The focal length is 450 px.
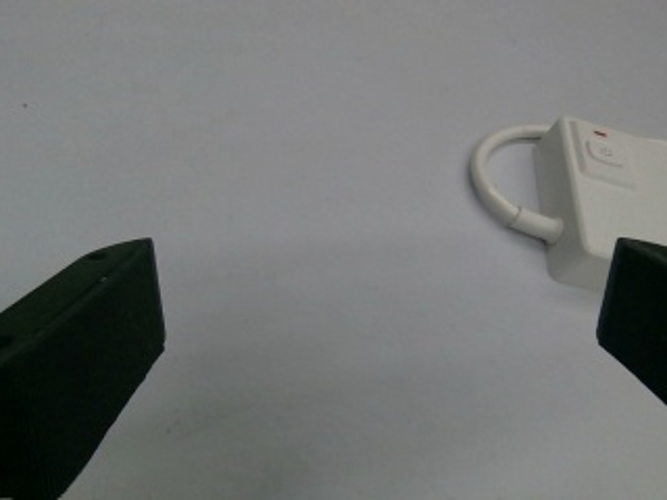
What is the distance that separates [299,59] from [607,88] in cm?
20.7

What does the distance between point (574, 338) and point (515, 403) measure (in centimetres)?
4.3

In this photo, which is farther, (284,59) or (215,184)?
(284,59)

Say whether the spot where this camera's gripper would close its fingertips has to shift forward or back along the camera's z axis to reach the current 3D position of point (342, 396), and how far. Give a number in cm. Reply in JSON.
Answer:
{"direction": "forward", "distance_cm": 4.4}

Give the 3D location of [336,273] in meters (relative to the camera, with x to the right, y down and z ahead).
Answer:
(0.001, 0.010, 0.180)

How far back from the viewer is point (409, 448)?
0.150m

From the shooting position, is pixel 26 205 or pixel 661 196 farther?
pixel 661 196

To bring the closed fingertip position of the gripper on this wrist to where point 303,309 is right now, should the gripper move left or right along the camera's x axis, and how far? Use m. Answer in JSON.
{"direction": "left", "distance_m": 0.025}

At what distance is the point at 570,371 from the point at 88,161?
211mm

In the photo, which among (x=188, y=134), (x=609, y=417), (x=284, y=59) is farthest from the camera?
(x=284, y=59)

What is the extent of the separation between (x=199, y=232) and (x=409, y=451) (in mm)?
111

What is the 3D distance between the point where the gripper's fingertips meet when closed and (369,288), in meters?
0.070

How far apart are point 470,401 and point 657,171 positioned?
15.4cm

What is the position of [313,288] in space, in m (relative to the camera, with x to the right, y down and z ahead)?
(-0.007, 0.015, 0.174)

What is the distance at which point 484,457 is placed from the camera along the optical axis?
0.501 ft

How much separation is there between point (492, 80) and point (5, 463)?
0.938 feet

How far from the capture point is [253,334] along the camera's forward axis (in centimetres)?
16.1

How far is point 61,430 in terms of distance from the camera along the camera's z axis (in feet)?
0.214

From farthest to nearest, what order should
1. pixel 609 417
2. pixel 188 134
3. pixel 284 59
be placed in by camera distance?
pixel 284 59
pixel 188 134
pixel 609 417

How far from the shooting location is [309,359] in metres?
0.160

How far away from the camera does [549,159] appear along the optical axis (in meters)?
0.226

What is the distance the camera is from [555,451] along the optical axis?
0.158 metres

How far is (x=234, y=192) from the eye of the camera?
0.191 meters

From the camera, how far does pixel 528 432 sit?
160 mm

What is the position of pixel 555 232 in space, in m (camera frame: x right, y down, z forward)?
(0.100, -0.008, 0.200)

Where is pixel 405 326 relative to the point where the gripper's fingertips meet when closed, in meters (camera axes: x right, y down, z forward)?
(0.014, 0.027, 0.062)

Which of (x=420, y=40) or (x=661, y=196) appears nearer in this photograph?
(x=661, y=196)
